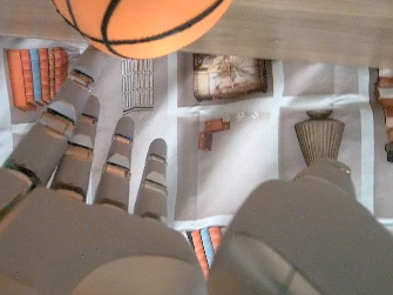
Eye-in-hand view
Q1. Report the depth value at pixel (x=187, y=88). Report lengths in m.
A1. 0.497 m

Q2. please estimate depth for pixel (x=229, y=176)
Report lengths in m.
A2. 0.500 m

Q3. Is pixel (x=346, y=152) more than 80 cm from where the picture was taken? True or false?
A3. false

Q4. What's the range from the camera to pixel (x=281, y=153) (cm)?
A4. 51.2 cm

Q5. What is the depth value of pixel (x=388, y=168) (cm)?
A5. 51.2 cm

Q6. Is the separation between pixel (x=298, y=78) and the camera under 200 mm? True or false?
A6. false

